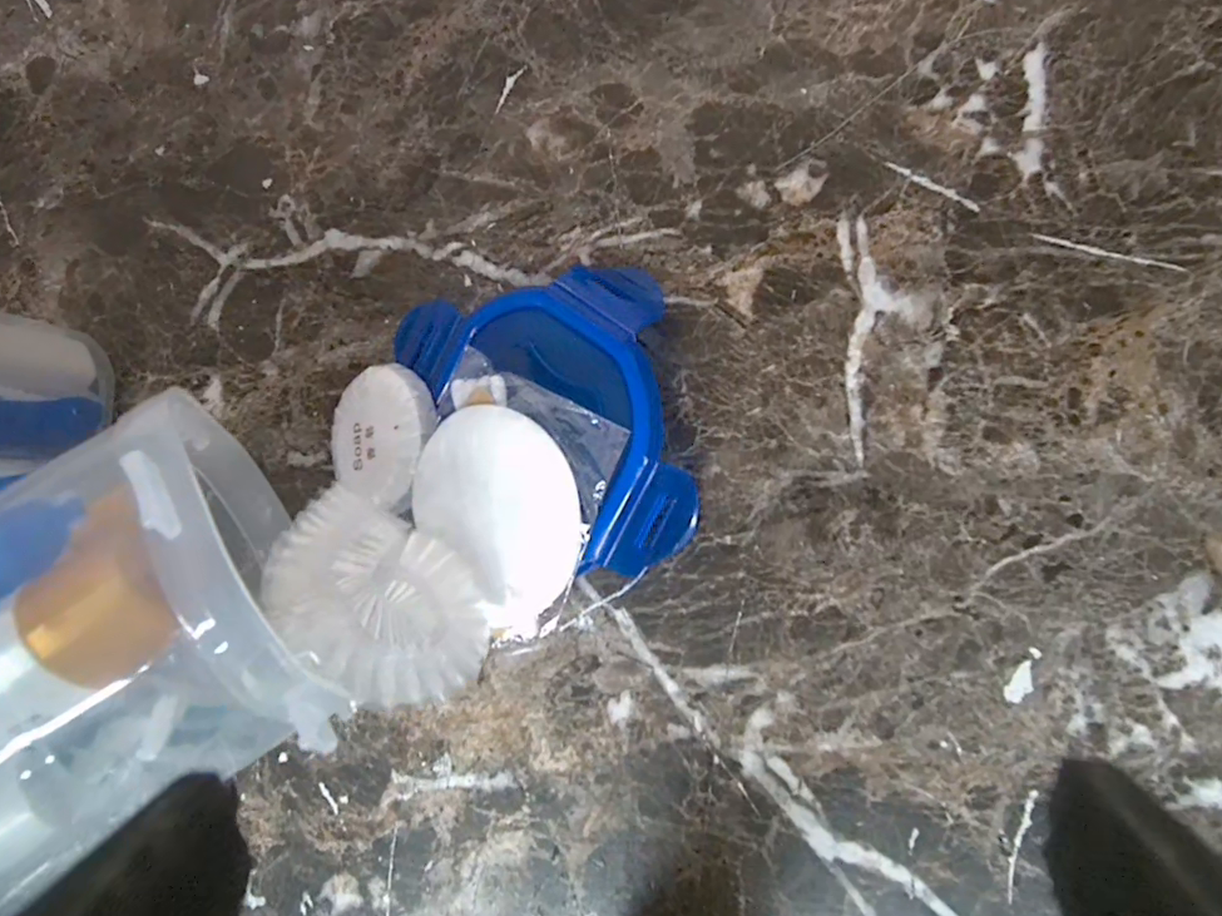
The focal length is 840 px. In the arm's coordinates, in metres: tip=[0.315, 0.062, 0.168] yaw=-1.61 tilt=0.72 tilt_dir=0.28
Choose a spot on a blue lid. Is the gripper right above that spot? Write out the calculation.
Blue lid: at (560, 336)
Where the gripper would land: (793, 642)
Gap right in the picture: about -0.059 m
Gap up in the picture: about 0.079 m
Picture right, in the arm's axes = (cos(yaw), sin(yaw)) = (cos(-1.61), sin(-1.61)) = (-0.039, -0.999)
Picture up, in the arm's axes = (-sin(yaw), cos(yaw)) = (0.999, -0.039)
Move = gap right * picture right + gap up * picture up = -0.059 * (-0.039, -0.999) + 0.079 * (0.999, -0.039) = (0.081, 0.056) m
Target = tip + move = (0.315, 0.062) + (0.081, 0.056) = (0.396, 0.118) m
Distance to move = sqrt(0.081^2 + 0.056^2) = 0.098 m
Lined up (within 0.02 m)? 0.098 >= 0.02, so no
